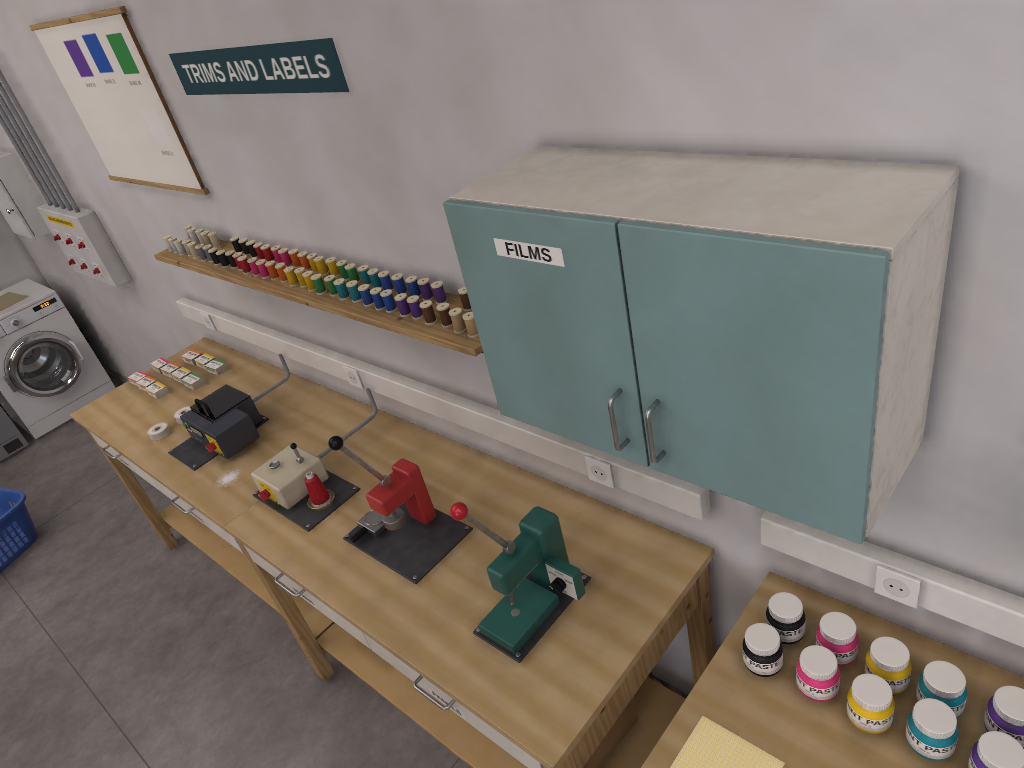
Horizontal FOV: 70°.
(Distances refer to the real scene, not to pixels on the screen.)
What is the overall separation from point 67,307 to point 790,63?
558.6 centimetres

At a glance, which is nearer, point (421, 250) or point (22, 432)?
point (421, 250)

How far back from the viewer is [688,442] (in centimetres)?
131.1

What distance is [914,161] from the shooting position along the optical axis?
109.6cm

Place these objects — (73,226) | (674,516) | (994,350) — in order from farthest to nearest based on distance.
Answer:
(73,226) > (674,516) > (994,350)

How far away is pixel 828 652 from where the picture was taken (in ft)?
4.996

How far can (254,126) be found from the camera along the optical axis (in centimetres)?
226.6

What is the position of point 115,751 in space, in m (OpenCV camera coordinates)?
(-1.536, 1.424, 2.833)

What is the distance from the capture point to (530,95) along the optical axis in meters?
1.499

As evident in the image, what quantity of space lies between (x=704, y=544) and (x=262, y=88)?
178.7 cm

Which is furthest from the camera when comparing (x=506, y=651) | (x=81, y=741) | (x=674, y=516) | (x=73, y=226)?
(x=73, y=226)

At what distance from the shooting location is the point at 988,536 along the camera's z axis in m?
1.366

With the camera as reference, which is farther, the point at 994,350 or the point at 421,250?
the point at 421,250

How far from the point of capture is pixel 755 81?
1184 millimetres

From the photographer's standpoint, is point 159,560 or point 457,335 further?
point 159,560

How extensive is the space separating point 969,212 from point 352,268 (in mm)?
1640

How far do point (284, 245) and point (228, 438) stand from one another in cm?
74.1

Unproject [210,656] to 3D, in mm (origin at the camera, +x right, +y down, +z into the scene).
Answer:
(-1287, 1163, 3122)

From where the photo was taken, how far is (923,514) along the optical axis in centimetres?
143.5

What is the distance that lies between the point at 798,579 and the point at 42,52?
346.7 centimetres

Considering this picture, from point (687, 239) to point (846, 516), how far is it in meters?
0.513

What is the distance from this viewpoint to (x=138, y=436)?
9.867 ft

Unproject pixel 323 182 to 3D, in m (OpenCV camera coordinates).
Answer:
(-0.563, -0.602, 2.186)
